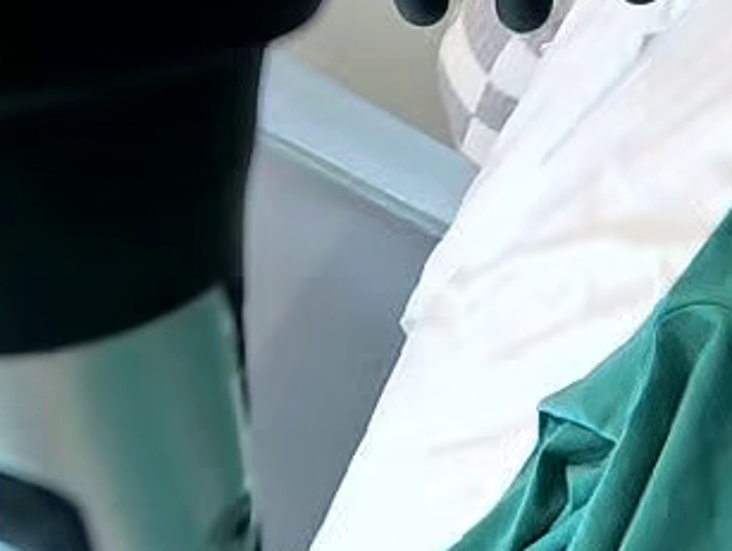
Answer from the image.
Operator: What's the distance from my viewpoint to the point at <168, 306>?
[A] 1.3 centimeters [B] 5.6 centimeters [C] 2.6 centimeters
Robot: [B]
Operator: Quick one: depth of the point at <573, 492>?
[A] 32.5 centimeters [B] 279.7 centimeters [C] 136.5 centimeters [D] 66.6 centimeters
Robot: [A]
Operator: Who's closer to the camera, the point at <640, 430> or the point at <48, 161>?
[A] the point at <48, 161> [B] the point at <640, 430>
Robot: [A]
Operator: How much distance separates the camera from the point at <20, 382>?
[A] 11.4 centimeters [B] 2.6 centimeters [C] 1.2 centimeters [D] 5.4 centimeters
Robot: [D]
Operator: What's the z-distance of the point at <101, 385> from the camera?
[A] 27.3 centimeters [B] 16.0 centimeters [C] 5.5 centimeters [D] 9.4 centimeters
Robot: [C]
